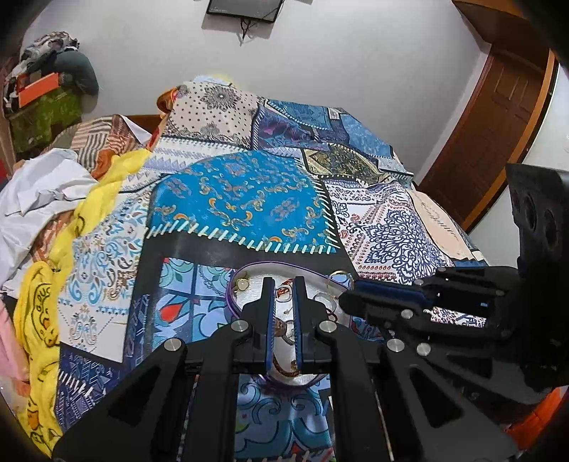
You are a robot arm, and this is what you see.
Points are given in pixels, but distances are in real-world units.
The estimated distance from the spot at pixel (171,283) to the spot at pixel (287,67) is 1.43 m.
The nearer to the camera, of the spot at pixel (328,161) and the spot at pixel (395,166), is the spot at pixel (328,161).
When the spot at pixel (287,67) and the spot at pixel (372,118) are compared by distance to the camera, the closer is the spot at pixel (287,67).
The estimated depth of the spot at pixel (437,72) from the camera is 1.14 m.
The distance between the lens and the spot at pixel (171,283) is 0.16 m.
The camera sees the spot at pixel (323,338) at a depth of 0.07 m.
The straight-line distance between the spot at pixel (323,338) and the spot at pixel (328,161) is 0.43 m.
